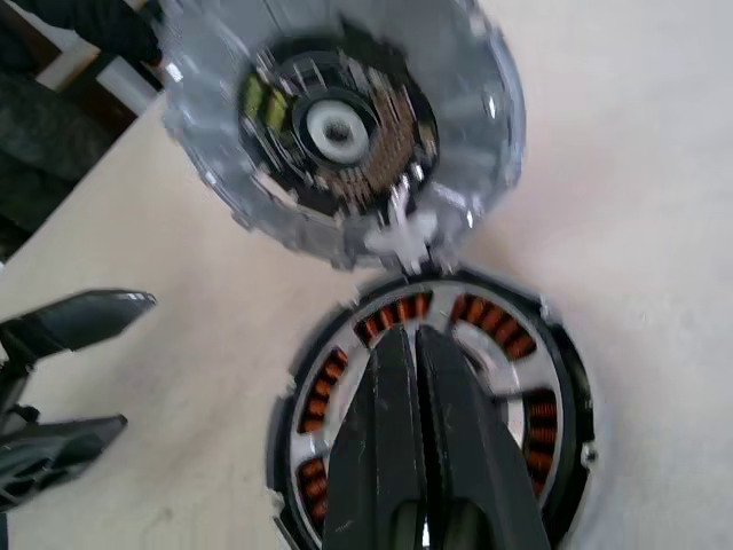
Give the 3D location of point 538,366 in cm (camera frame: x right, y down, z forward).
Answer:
(4.3, 2.2, 10.9)

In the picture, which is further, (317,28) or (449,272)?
(449,272)

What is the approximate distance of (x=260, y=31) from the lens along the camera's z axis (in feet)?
0.34

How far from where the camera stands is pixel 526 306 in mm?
118

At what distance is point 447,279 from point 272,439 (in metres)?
0.07

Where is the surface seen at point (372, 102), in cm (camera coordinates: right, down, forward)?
(0.3, -4.2, 10.9)

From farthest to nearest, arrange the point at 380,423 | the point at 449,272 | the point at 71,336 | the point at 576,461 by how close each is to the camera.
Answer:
1. the point at 71,336
2. the point at 449,272
3. the point at 576,461
4. the point at 380,423

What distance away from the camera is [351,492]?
0.205ft

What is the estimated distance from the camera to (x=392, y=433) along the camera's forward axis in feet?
0.22

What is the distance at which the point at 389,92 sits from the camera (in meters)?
0.11

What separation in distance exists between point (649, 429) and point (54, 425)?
0.583 ft

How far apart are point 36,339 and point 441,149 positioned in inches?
7.84

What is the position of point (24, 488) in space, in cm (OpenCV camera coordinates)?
(-11.0, 7.0, 14.7)

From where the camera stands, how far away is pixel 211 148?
0.372 feet

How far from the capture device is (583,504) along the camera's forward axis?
9.6 cm

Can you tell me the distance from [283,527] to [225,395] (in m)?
0.10

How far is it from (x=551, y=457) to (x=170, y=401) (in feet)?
0.58

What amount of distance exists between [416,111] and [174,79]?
5.7 centimetres

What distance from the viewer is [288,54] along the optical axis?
0.10 m

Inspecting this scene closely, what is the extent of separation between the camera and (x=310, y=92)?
11.0 centimetres

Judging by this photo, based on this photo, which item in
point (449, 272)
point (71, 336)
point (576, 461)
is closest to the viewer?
point (576, 461)
